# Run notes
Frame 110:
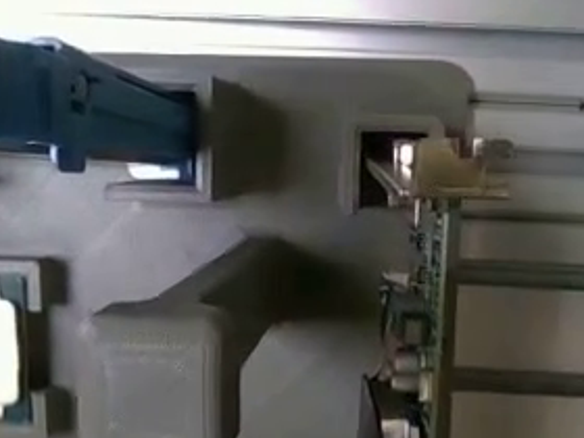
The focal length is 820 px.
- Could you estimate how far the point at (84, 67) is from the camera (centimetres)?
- 17.0 centimeters
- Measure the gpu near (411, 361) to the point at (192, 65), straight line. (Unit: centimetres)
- 13.4 centimeters
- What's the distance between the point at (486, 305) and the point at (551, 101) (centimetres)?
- 7.5 centimeters
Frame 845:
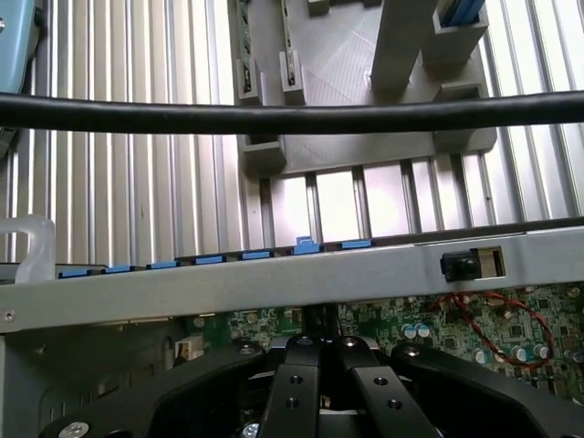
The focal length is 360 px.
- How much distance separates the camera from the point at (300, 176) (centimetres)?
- 30.3 centimeters
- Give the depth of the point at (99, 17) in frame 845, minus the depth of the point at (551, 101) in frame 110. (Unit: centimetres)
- 6.7 centimeters
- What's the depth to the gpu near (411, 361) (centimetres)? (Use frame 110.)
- 21.9 centimeters
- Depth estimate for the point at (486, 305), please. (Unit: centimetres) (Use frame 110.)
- 29.0 centimeters
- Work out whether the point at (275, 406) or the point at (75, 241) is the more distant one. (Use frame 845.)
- the point at (75, 241)
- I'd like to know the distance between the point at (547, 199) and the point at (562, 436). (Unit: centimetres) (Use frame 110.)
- 8.8 centimeters
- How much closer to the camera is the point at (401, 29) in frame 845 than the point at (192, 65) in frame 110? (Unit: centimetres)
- 6.7 centimeters
